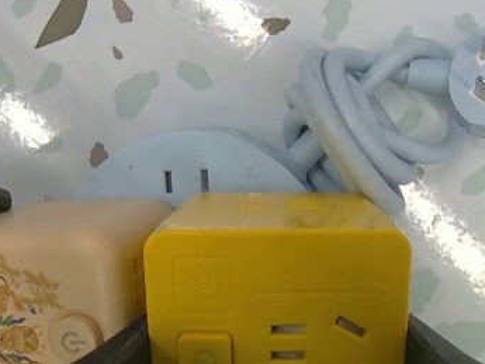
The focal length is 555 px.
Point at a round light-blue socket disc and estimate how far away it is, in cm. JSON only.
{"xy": [195, 171], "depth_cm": 19.3}
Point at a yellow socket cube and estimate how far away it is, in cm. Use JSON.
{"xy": [276, 325], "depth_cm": 12.3}
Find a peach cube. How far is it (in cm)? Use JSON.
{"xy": [21, 306], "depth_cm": 13.6}
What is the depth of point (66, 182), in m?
0.222
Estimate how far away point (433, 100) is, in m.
0.207
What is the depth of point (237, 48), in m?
0.207
